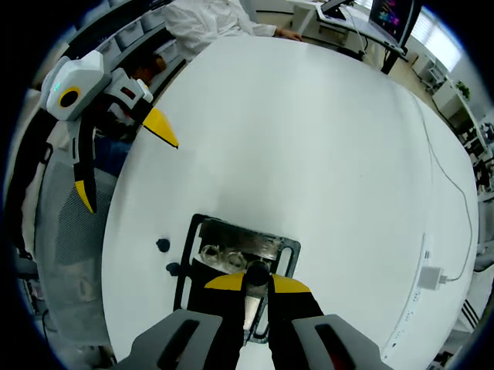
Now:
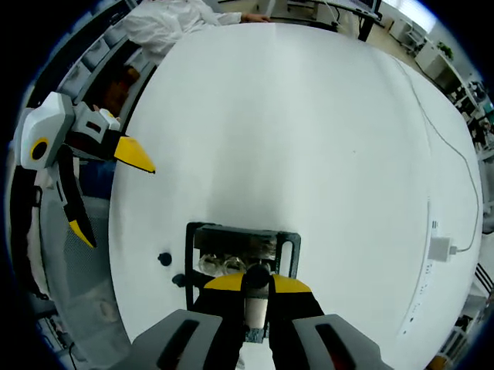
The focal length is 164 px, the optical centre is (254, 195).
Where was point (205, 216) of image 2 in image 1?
[212, 210]
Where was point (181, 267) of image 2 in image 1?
[178, 256]
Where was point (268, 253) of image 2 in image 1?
[270, 253]
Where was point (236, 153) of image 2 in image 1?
[252, 155]
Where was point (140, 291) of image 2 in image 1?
[129, 273]
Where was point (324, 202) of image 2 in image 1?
[327, 215]
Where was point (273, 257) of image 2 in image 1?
[274, 258]
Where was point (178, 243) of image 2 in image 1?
[179, 232]
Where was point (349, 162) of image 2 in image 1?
[355, 182]
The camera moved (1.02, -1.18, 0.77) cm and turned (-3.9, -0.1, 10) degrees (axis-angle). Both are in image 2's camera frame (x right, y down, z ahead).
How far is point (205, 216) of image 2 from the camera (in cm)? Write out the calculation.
Match in image 1: (212, 210)
Lens distortion: small
Without the rotation = (212, 210) rotated by (3.9, 0.1, -10) degrees = (215, 206)
Shift in x = 215 − 205 = 10 px
Pixels from centre = 215 − 254 = -39 px
Depth = (focal length × move right − pixels from centre × move ahead) / shift = (164 × 1.02 − (-39) × 0.77) / 10 = (167.28 − (-30.03)) / 10 = 197.31 / 10 = 19.7 cm
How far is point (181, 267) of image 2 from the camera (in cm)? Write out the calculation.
Match in image 1: (178, 256)
Lens distortion: too large to triangulate
Depth by eye ≈ 18.8 cm
